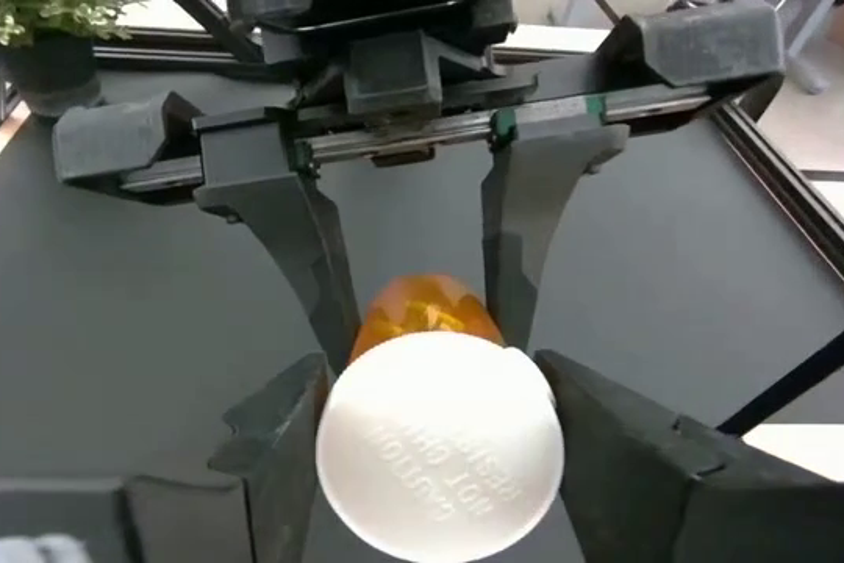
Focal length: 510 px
Prompt: how far the white round bottle cap @ (441, 443) from gripper fingers
Give it in centimeters.
Response: Approx. 2.7 centimeters.

